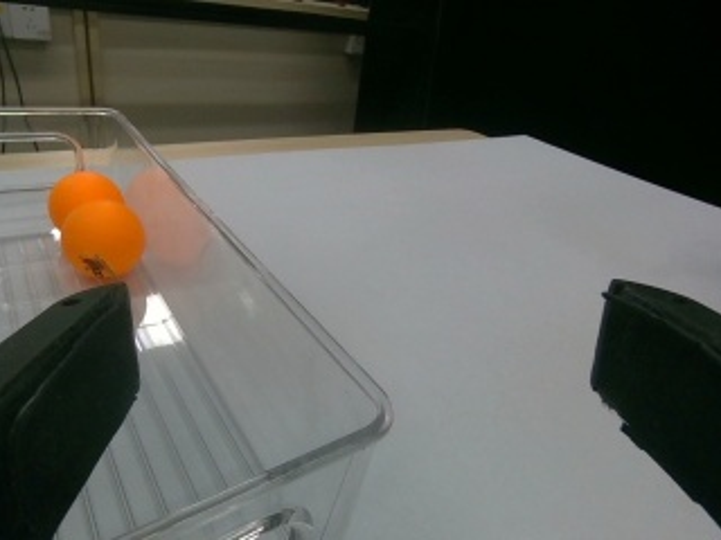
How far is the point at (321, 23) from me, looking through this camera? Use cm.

approx. 131.2 centimeters

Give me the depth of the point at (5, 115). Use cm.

approx. 23.9 centimeters

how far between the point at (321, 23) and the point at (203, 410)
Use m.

approx. 1.333 meters

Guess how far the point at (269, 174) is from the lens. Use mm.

approx. 422 millimeters

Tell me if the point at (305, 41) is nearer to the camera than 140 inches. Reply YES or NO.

YES

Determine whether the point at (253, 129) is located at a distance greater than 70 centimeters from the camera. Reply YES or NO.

YES

